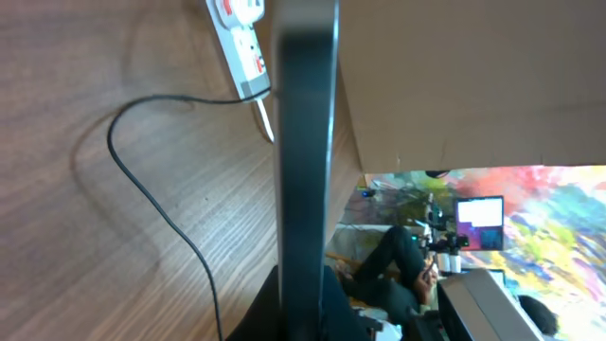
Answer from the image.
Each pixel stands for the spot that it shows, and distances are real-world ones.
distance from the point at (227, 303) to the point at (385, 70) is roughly 62.9 cm
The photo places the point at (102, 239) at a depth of 27.8 cm.
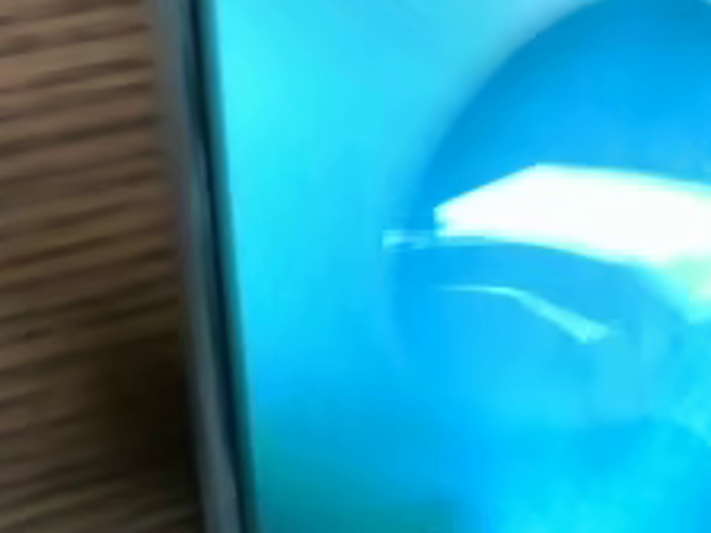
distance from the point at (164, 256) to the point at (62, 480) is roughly 2.4 cm
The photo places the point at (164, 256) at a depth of 9.0 cm.
